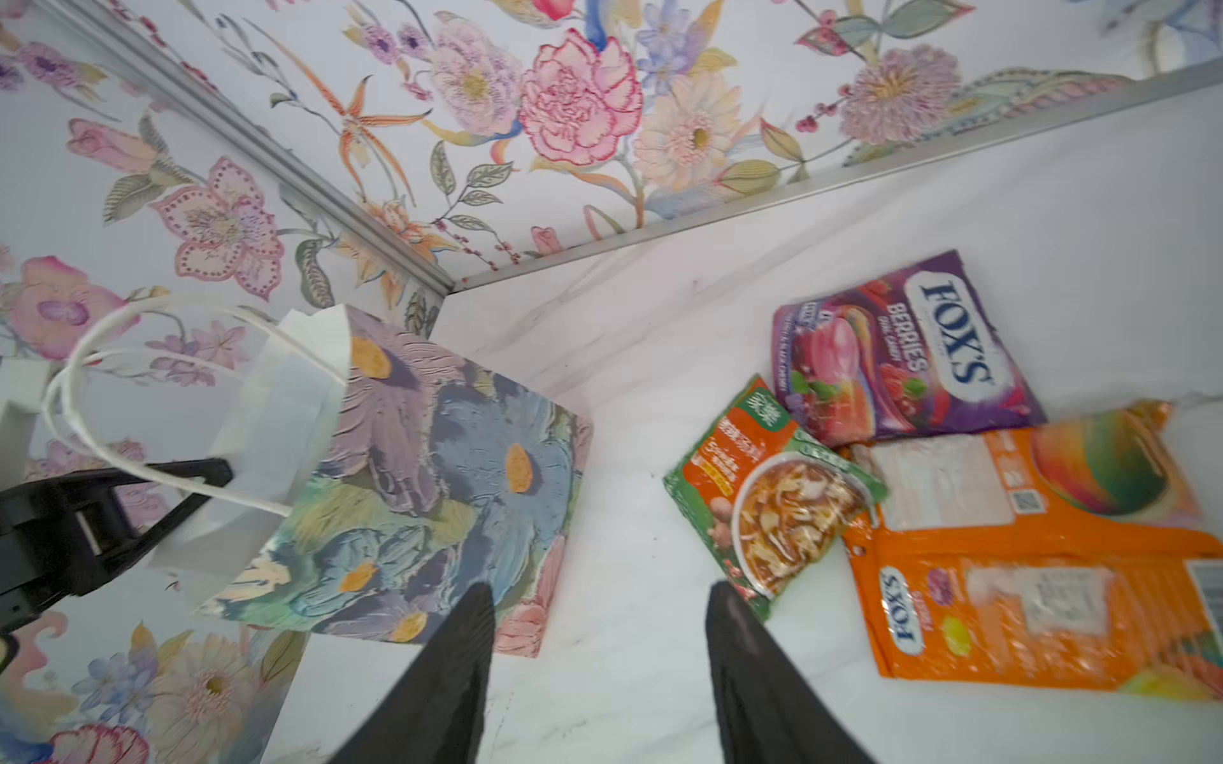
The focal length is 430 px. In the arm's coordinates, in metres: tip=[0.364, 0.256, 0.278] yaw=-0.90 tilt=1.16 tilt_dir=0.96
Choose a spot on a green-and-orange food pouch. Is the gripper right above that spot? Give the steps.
Green-and-orange food pouch: at (774, 489)
Going straight down, the gripper lands at: (818, 650)
Error right in the picture ≈ 0.001 m
Error up in the picture ≈ 0.093 m
Picture right, in the arm's axes = (cos(yaw), sin(yaw)) = (cos(-0.90), sin(-0.90)) = (0.622, -0.783)
Picture up, in the arm's axes = (-sin(yaw), cos(yaw)) = (0.783, 0.622)
Move = error right × picture right + error up × picture up = 0.001 × (0.622, -0.783) + 0.093 × (0.783, 0.622) = (0.073, 0.057) m
New position = tip + move = (0.364, 0.256) + (0.073, 0.057) = (0.437, 0.313) m
Distance to move = √(0.073² + 0.057²) = 0.093 m
Lined up (within 0.02 m)? 0.093 ≥ 0.02, so no
